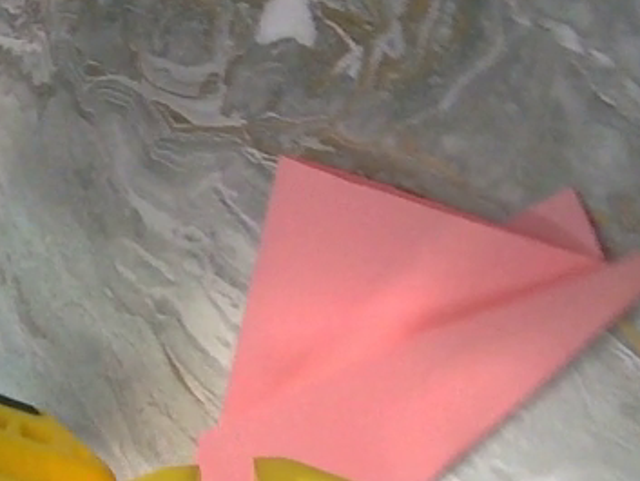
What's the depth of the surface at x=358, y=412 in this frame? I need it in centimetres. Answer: 18.0 cm.
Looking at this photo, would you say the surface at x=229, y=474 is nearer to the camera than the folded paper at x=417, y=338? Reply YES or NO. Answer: NO.
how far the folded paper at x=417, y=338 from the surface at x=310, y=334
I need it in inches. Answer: 1.3 in.
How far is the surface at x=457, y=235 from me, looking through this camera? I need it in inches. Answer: 6.4 in.
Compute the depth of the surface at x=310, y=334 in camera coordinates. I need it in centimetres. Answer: 18.9 cm.
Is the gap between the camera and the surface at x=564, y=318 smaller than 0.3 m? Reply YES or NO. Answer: YES.
